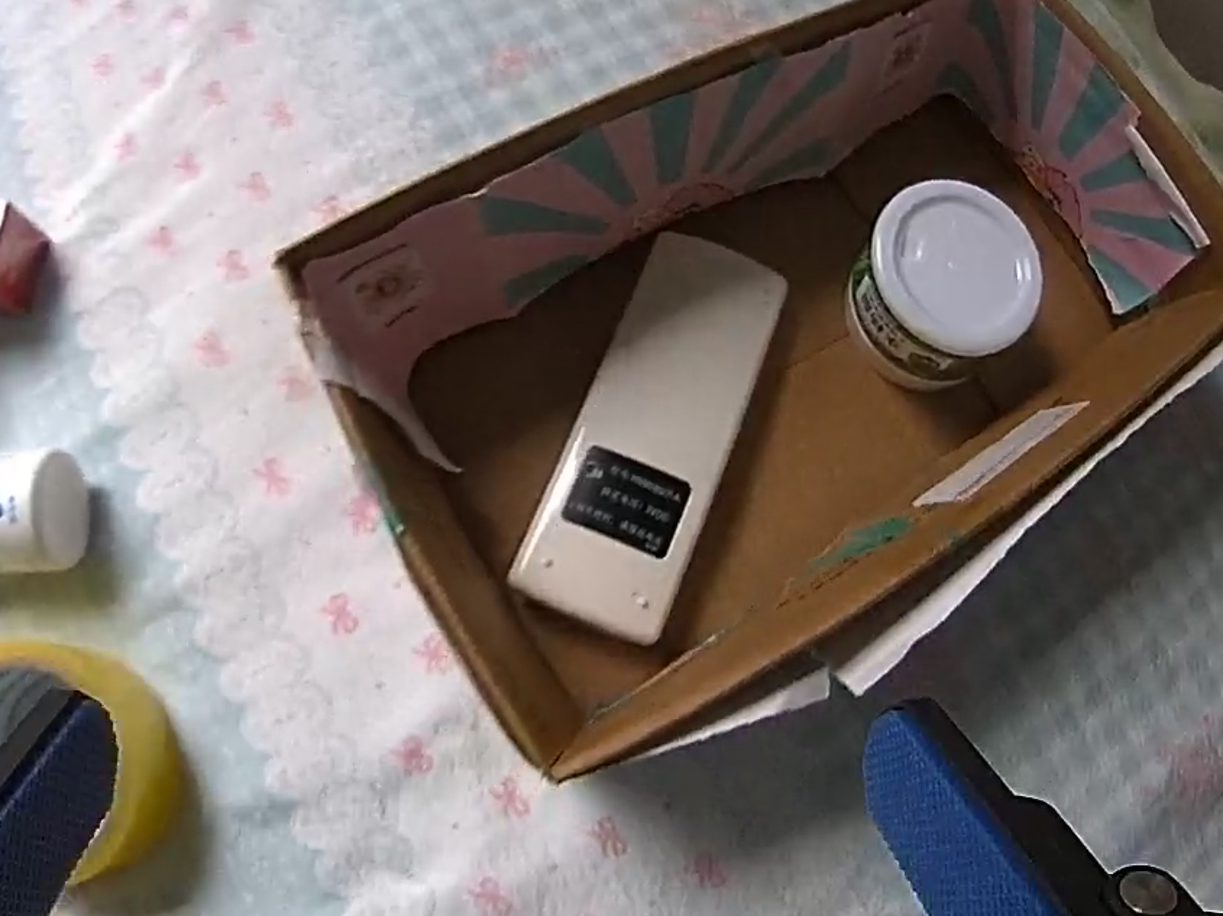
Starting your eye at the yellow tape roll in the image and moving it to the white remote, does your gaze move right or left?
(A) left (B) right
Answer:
B
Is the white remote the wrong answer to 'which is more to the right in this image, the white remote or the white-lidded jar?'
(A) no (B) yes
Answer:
B
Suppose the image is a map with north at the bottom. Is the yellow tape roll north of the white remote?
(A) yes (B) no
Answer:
A
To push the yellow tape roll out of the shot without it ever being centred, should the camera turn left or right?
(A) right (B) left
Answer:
A
